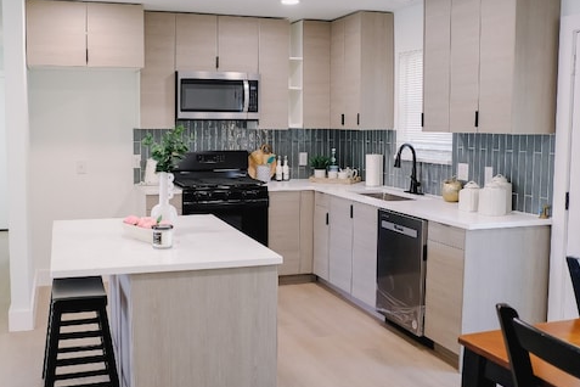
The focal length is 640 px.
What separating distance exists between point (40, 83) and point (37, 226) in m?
1.25

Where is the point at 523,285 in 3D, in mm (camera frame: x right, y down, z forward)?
(1369, 538, 3829)

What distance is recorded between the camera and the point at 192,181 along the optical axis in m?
5.51

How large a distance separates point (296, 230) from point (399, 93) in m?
1.49

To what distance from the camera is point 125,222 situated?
3.26 m

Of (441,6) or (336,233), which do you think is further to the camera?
(336,233)

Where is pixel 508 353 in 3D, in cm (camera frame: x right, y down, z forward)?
(54, 39, 161)

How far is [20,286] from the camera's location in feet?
14.1

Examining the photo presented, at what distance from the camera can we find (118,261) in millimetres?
2648

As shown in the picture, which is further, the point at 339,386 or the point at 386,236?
the point at 386,236

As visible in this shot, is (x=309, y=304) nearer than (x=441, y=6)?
No

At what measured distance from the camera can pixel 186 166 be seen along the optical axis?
228 inches

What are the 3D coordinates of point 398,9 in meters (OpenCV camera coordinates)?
(0.90, -1.54, 5.35)

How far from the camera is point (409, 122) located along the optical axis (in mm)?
5404

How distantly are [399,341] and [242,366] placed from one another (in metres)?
1.74

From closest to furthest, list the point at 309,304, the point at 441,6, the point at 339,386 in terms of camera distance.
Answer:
1. the point at 339,386
2. the point at 441,6
3. the point at 309,304

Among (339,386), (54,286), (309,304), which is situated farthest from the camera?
(309,304)

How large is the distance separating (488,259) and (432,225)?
1.30ft

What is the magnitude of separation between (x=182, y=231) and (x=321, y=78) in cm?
295

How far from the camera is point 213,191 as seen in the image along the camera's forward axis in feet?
17.4

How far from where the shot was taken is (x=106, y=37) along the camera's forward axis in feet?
16.2

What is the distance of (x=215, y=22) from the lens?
18.2 ft

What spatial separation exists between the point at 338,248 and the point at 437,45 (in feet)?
5.85
